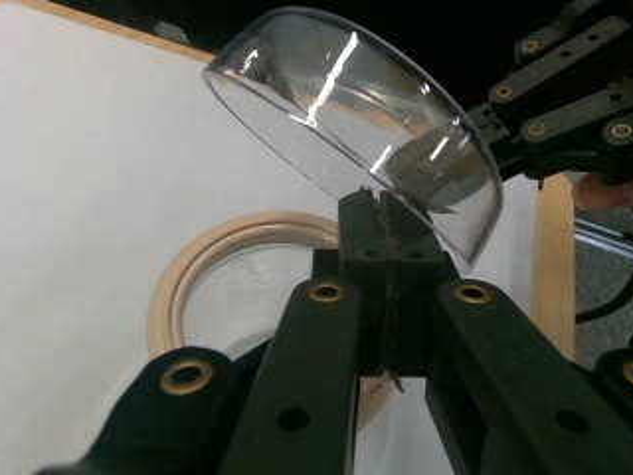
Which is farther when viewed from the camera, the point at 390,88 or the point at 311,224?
the point at 311,224

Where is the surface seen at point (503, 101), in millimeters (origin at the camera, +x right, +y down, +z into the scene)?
(68, -49, 152)

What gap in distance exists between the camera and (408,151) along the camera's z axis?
9.8cm

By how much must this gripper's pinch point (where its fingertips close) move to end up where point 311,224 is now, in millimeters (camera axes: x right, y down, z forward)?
(-19, -7, 48)

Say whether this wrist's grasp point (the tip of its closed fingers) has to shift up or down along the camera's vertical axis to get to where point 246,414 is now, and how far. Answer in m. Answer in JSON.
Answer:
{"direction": "down", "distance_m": 0.020}

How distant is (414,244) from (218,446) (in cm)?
5.6

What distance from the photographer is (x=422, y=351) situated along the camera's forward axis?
87 millimetres

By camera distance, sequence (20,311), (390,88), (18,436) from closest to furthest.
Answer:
1. (390,88)
2. (18,436)
3. (20,311)

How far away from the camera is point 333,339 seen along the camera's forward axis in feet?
0.22

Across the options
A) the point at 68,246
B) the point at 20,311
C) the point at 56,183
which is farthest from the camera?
the point at 56,183

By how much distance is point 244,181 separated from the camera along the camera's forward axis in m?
0.30

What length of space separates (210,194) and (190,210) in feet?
0.06

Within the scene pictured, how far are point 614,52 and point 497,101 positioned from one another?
4.2 centimetres

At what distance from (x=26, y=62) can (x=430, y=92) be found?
0.38 m

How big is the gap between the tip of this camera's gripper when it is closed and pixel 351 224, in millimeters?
15

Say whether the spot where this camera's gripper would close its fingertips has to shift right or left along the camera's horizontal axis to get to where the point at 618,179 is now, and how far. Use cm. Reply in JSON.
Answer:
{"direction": "right", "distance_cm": 8.4}

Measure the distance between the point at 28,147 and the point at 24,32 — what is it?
0.16 metres

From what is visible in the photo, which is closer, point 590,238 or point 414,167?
point 414,167

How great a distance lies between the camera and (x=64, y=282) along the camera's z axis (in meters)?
0.24

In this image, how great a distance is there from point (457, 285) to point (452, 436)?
0.086 ft

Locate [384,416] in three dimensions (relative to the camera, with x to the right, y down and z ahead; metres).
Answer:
(0.034, 0.087, 0.207)

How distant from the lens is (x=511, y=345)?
0.204 ft

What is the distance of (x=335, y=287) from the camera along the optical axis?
0.263ft

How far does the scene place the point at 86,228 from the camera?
264 millimetres

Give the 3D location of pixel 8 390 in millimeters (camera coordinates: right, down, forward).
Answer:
(-139, 70, 203)

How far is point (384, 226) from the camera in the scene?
0.329 ft

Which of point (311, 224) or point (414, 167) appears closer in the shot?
point (414, 167)
